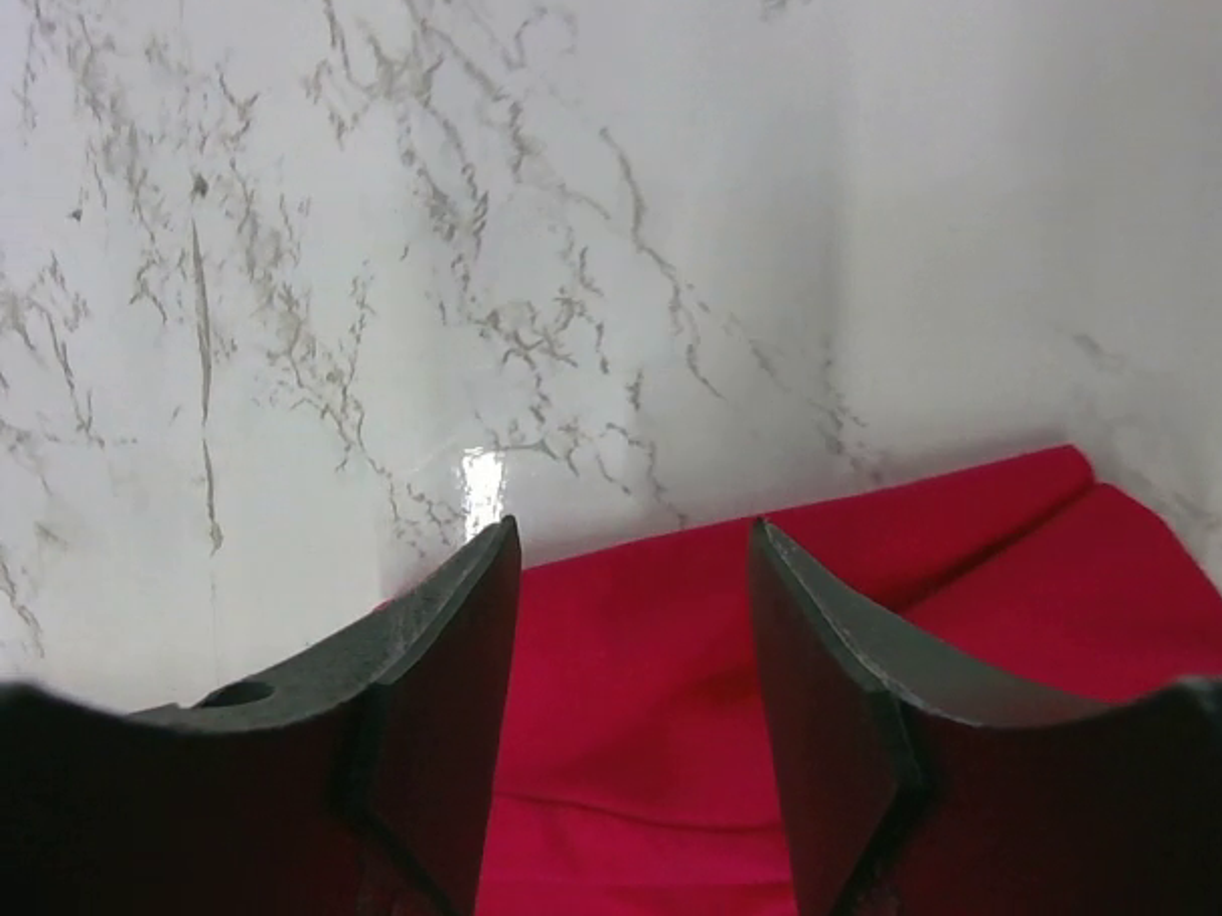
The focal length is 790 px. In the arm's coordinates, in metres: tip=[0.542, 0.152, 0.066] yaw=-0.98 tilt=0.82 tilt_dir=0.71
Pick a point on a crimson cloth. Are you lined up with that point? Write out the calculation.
Crimson cloth: pixel (637, 804)
Spot straight below the gripper: (657, 509)
Offset right in the image ≈ -0.004 m
Offset up in the image ≈ -0.071 m
Image right, in the arm's axes = (cos(yaw), sin(yaw)) = (cos(-0.98), sin(-0.98)) = (0.557, -0.830)
Image up, in the arm's axes = (-sin(yaw), cos(yaw)) = (0.830, 0.557)
Move = offset right · image right + offset up · image up = -0.004 · (0.557, -0.830) + (-0.071) · (0.830, 0.557) = (-0.061, -0.036) m
Goal = tip + move = (0.542, 0.152) + (-0.061, -0.036) = (0.481, 0.116) m
Distance to move = √((-0.061)² + (-0.036)²) = 0.071 m
Lined up (within 0.02 m)? 0.071 ≥ 0.02, so no
